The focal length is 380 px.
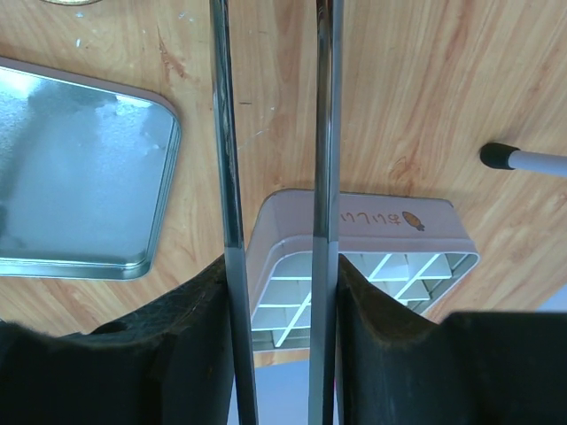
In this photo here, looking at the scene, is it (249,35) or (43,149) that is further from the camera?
(43,149)

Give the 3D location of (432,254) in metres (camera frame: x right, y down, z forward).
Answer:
(0.121, 0.034, 0.303)

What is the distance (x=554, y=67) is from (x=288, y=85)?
0.180 metres

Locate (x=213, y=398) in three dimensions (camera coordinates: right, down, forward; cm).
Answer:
(-1.8, 4.8, 9.8)

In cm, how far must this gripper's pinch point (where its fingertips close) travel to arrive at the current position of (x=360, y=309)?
6.8

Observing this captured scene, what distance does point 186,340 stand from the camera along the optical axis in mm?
76

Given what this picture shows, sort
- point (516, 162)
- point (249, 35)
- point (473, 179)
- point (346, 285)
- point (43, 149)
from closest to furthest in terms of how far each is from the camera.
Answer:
1. point (346, 285)
2. point (249, 35)
3. point (43, 149)
4. point (516, 162)
5. point (473, 179)

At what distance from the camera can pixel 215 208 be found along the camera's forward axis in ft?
0.975

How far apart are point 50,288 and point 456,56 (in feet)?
1.215

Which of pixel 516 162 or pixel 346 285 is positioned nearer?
pixel 346 285

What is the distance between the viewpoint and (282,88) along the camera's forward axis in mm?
226

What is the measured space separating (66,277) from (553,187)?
44.1 cm

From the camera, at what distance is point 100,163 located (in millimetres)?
244

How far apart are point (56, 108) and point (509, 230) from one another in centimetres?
41.9

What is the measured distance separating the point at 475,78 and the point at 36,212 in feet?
1.015

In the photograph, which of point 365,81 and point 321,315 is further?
point 365,81

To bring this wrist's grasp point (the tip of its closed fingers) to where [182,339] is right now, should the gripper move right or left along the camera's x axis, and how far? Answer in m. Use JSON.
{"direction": "left", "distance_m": 0.020}

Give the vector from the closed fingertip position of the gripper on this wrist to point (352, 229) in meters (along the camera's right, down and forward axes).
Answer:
(0.051, -0.004, 0.136)

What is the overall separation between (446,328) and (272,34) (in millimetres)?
198

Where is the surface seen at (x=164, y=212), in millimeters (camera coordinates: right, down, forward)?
(-87, 0, 282)

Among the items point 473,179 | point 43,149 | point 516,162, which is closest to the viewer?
point 43,149

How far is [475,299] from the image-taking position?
20.93 inches

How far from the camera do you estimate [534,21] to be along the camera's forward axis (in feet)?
0.706

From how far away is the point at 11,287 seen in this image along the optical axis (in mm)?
332

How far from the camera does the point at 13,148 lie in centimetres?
22.7

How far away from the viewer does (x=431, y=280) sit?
360 millimetres

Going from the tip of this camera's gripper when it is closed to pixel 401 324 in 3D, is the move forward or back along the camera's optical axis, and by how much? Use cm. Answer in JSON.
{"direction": "back", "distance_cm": 7.5}
